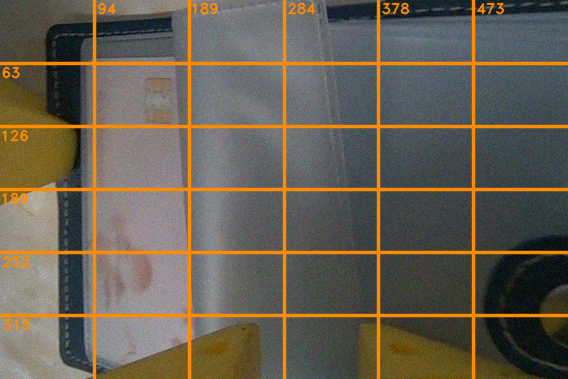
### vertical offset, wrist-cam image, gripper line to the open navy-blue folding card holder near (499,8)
61 millimeters up in the tool frame.

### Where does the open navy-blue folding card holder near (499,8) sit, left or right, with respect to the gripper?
I'm going with right.

